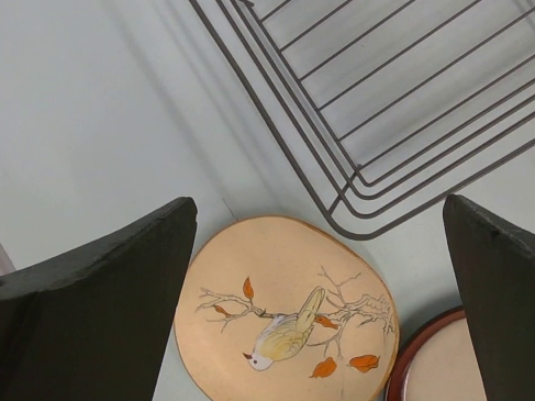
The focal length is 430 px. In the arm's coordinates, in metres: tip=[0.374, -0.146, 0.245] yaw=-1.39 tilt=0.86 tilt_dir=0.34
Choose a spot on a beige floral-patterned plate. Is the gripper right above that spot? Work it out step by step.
Beige floral-patterned plate: at (287, 321)
Going straight down, the gripper lands at: (370, 166)
Offset right in the picture: about -0.076 m
Offset up in the picture: about -0.145 m
Picture right, in the arm's axes = (cos(yaw), sin(yaw)) = (cos(-1.39), sin(-1.39)) = (0.180, -0.984)
Picture up, in the arm's axes = (-sin(yaw), cos(yaw)) = (0.984, 0.180)
Move = offset right * picture right + offset up * picture up = -0.076 * (0.180, -0.984) + (-0.145) * (0.984, 0.180) = (-0.156, 0.049) m
New position = tip + move = (0.374, -0.146) + (-0.156, 0.049) = (0.218, -0.097) m
Length of the move = sqrt((-0.156)^2 + 0.049^2) = 0.164 m
Lined up (within 0.02 m)? 0.164 >= 0.02, so no
